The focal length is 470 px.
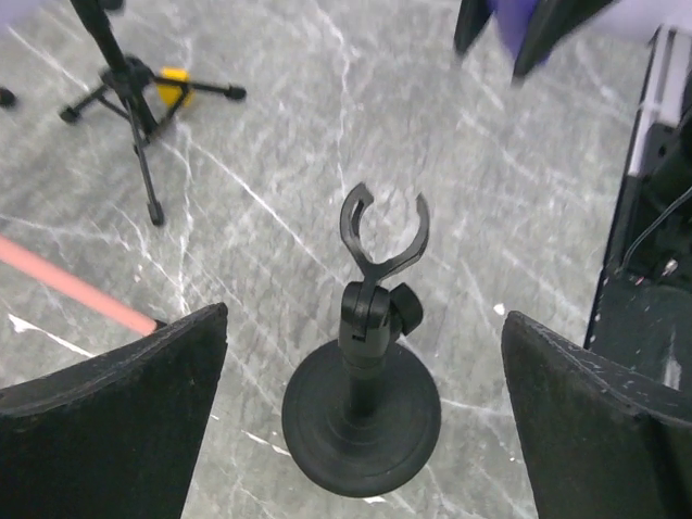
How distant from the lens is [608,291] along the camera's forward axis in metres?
0.388

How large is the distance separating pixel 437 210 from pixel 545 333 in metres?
0.332

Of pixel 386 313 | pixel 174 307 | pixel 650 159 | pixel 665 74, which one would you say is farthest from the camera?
pixel 665 74

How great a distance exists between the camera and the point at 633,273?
0.393 metres

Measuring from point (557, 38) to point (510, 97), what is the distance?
30.9 centimetres

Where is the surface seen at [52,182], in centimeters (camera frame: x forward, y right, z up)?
(46.2, -27.5, 7.2)

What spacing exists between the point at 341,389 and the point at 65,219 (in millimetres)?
298

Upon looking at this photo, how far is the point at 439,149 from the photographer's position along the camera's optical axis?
0.475 metres

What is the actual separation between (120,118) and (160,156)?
0.073 m

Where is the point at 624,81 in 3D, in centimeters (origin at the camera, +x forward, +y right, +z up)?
(52.5, 32.8, 21.0)

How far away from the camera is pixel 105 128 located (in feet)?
1.630

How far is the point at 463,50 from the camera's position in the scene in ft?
0.804

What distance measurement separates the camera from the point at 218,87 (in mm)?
488

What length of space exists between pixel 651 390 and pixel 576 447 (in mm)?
18

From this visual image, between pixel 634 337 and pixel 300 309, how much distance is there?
0.907 feet

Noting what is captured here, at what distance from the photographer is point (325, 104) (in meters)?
0.509

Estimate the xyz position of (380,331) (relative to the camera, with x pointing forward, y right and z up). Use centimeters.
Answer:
(20.2, 1.5, -3.1)

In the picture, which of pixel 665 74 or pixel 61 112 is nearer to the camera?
pixel 61 112

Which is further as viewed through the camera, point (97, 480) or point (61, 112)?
point (61, 112)

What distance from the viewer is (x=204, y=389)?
134 millimetres

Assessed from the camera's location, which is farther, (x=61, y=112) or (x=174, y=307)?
(x=61, y=112)

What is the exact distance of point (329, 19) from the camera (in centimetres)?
58.5

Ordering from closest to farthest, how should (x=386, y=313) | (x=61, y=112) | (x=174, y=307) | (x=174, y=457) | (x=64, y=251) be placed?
(x=174, y=457) < (x=386, y=313) < (x=174, y=307) < (x=64, y=251) < (x=61, y=112)
